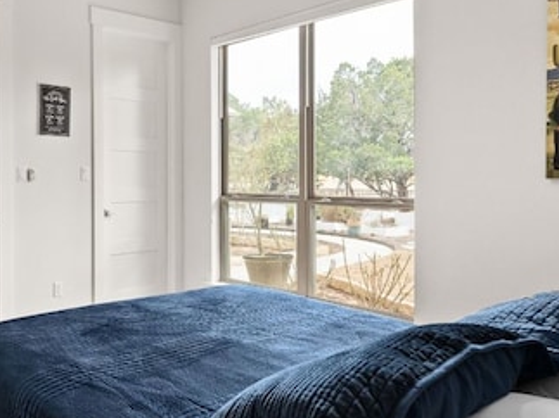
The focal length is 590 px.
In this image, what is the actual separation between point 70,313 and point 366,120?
2.26 metres

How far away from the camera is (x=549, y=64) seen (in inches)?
112

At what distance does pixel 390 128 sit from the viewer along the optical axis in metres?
3.66

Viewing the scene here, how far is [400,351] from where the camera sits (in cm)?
109

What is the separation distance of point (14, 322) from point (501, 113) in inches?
95.7

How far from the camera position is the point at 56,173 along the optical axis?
3.98 meters

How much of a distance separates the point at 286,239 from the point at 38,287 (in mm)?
1783

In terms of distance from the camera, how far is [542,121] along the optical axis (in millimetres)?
2910

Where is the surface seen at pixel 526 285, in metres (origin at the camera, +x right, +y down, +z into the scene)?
(1.13, 0.35, 3.00)

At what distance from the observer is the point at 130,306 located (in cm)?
243

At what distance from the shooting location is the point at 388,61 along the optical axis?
12.0ft

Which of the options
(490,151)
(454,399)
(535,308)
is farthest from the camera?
(490,151)

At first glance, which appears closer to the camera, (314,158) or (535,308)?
(535,308)

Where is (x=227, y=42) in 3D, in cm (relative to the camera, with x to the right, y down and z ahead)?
(-40, -128, 441)

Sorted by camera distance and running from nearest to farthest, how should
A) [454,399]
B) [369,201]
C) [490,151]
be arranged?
[454,399], [490,151], [369,201]

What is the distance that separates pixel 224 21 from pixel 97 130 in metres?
1.28

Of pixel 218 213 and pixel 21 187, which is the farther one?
pixel 218 213

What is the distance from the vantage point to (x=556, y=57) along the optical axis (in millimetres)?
2832

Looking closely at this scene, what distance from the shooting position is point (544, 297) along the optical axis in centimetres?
172

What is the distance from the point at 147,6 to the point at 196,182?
147 centimetres

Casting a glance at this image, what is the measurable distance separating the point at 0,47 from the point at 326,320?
110 inches

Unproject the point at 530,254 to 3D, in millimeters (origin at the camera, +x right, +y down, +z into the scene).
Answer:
(1147, 203, 2985)

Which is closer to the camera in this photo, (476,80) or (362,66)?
(476,80)
